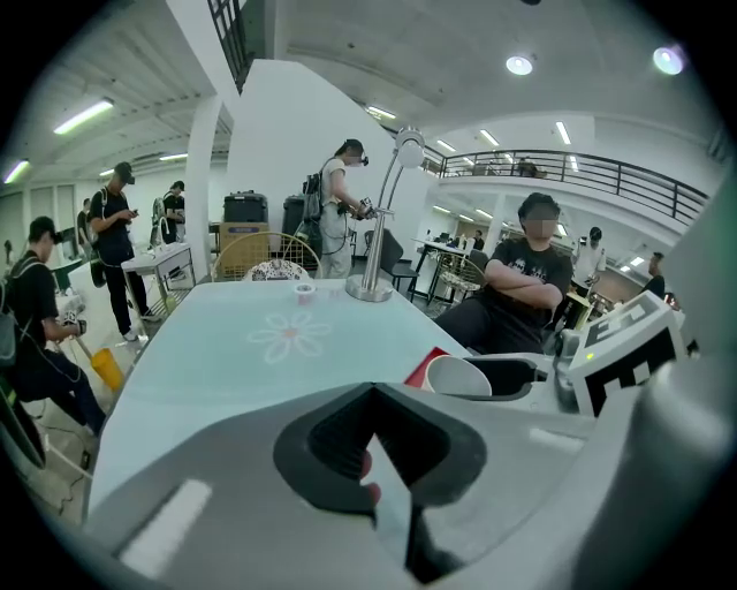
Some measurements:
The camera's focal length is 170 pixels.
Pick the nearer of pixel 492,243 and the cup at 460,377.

cup at 460,377

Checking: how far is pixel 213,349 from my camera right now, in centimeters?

22.6

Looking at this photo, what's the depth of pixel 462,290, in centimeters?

143.2

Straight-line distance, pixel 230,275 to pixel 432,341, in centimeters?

237.3

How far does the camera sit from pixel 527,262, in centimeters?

66.7

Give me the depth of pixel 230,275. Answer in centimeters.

179.8

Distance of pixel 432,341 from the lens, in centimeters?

35.7

